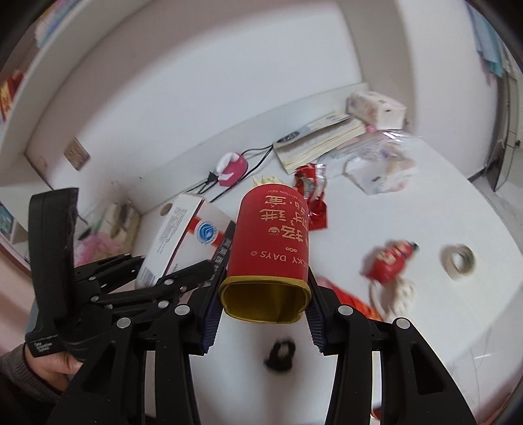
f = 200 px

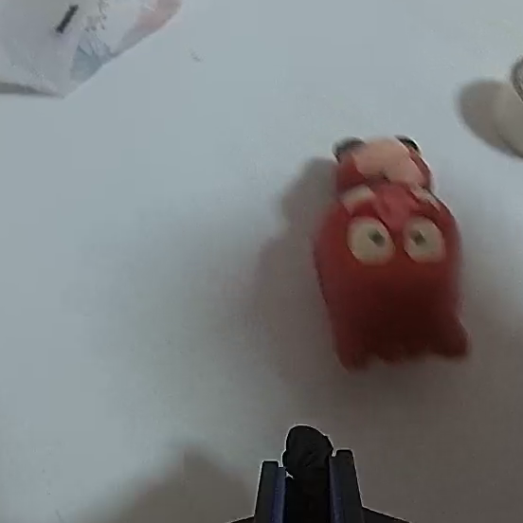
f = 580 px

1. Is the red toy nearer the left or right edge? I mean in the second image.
right
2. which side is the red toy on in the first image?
right
